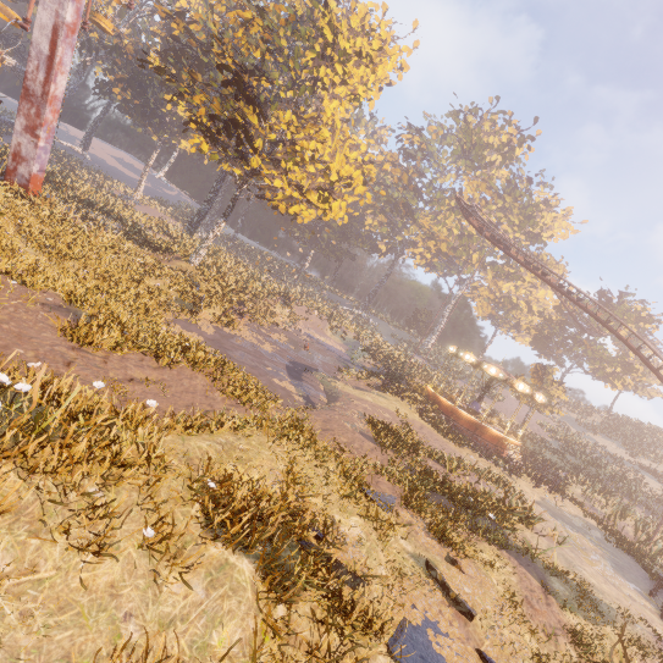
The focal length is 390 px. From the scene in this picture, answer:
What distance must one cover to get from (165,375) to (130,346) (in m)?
1.19

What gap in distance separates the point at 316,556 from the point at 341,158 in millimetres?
18997

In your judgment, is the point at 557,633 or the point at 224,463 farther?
the point at 557,633

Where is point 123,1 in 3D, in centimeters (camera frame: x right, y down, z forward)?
(-1431, -2282, 2636)

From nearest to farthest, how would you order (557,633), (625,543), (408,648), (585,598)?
(408,648) < (557,633) < (585,598) < (625,543)

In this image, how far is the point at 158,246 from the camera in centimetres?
2607

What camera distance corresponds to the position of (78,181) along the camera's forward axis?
38.5m

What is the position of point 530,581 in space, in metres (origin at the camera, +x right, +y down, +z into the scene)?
(5.05, 6.31, 10.06)

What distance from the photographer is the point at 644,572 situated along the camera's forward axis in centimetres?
1815

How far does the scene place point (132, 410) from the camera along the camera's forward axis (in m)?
6.56

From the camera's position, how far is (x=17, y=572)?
160 inches

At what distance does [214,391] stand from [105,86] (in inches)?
2383

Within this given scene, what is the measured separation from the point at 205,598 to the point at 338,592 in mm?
2173

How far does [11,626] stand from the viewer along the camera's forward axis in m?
3.66

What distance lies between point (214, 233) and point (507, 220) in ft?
166

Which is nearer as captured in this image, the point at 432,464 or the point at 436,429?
the point at 432,464

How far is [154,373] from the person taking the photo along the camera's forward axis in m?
9.82

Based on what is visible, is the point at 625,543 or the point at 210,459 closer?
the point at 210,459

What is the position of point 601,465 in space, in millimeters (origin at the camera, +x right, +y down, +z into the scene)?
(25399, 12532, 36564)

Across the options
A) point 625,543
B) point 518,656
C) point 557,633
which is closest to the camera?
point 518,656

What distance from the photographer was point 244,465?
23.9 feet

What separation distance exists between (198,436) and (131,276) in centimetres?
1238

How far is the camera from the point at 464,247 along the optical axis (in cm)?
5884
